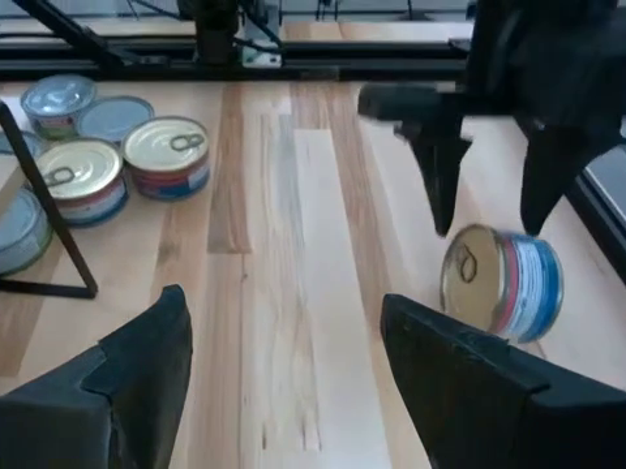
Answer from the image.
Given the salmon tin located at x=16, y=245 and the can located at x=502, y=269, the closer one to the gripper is the can.
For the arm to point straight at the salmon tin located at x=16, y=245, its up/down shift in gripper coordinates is 7.3 centimetres down.
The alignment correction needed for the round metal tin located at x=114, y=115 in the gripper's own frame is 16.3 centimetres left and 1.8 centimetres up.
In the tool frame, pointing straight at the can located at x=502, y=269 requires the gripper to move down.
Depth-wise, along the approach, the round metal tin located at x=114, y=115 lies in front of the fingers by 38.2 centimetres.
